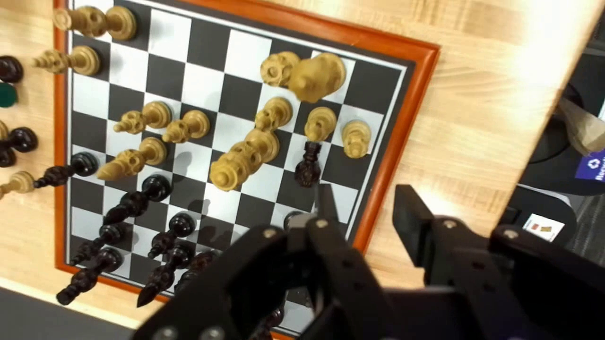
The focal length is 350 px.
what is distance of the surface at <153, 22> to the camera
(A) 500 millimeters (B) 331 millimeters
B

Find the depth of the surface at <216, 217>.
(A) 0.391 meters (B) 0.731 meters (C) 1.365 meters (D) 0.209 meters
A

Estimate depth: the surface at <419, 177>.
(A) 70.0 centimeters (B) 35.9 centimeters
B

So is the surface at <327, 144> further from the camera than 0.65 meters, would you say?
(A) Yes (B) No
B

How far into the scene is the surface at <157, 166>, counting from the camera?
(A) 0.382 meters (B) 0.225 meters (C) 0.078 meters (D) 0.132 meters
A

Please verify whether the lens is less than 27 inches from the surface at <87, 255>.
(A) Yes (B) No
A

